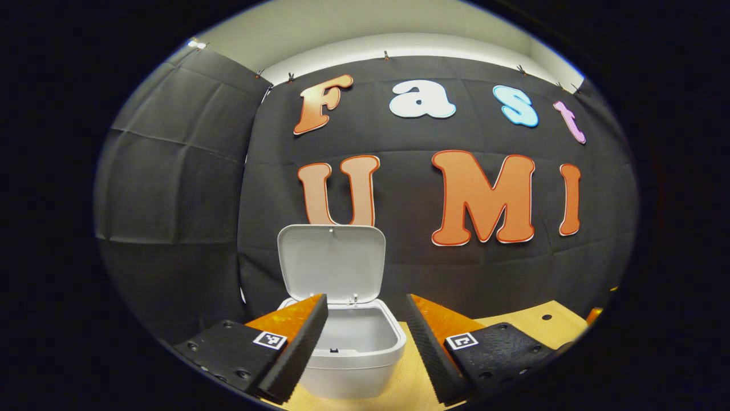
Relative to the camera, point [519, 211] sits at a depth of 432mm.
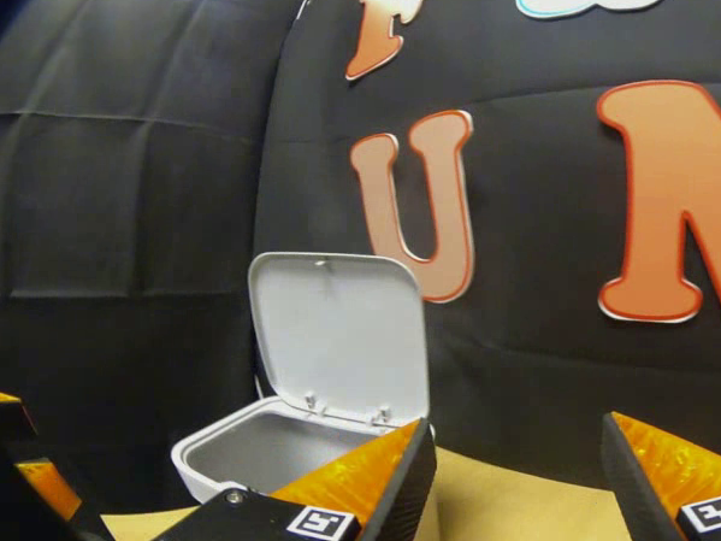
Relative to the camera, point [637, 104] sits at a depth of 310mm.
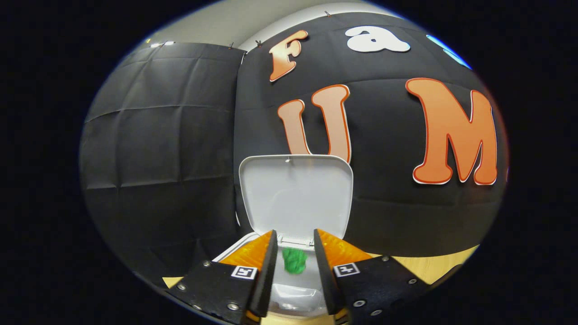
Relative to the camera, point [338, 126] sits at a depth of 380mm.
